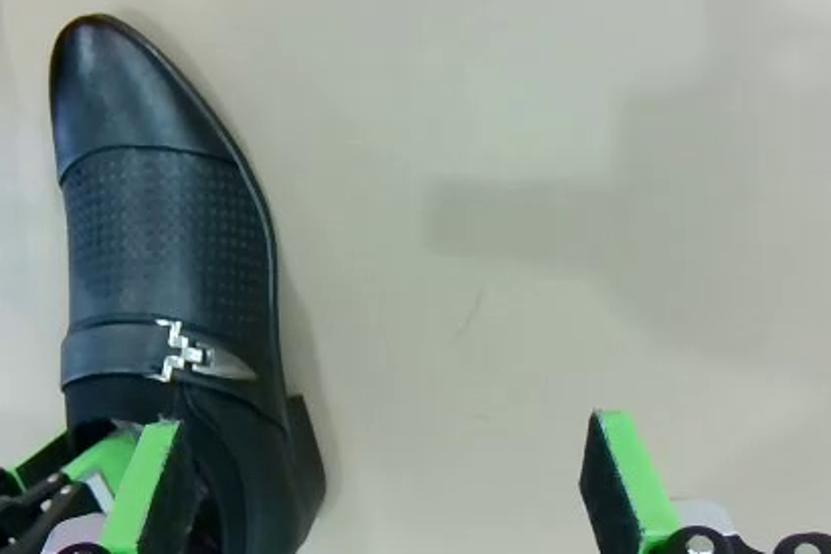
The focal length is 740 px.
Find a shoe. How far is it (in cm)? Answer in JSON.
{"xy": [172, 300], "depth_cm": 29.2}
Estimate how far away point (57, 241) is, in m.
0.381
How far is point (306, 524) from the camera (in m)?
0.334
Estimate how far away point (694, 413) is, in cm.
29.8
